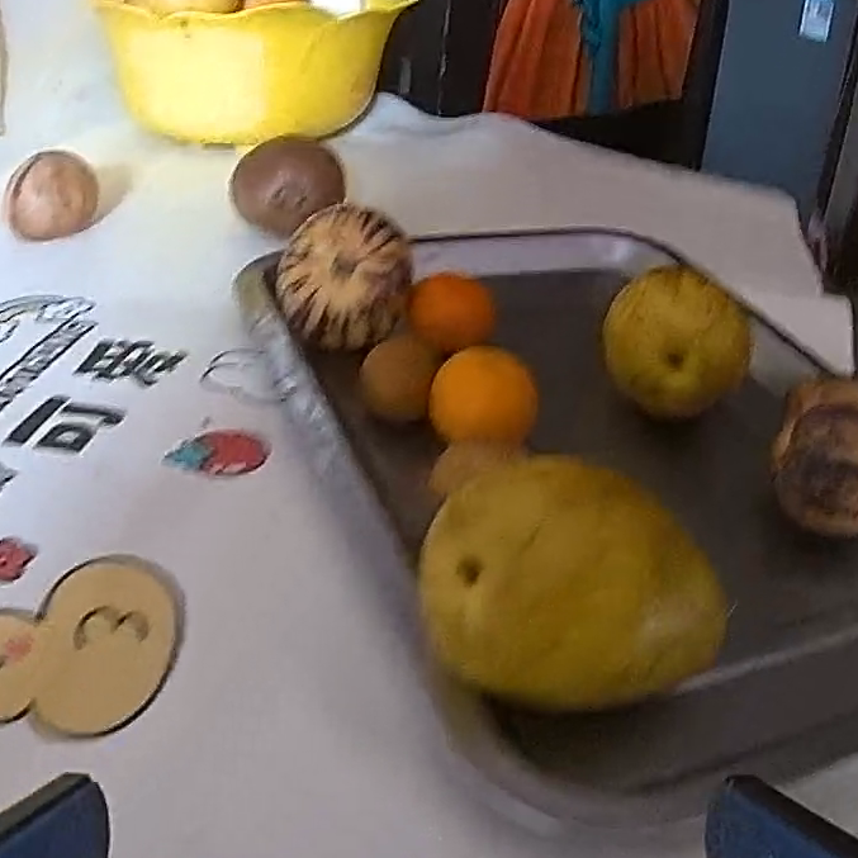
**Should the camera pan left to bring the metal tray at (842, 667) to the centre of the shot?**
No.

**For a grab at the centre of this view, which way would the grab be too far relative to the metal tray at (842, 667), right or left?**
Left.

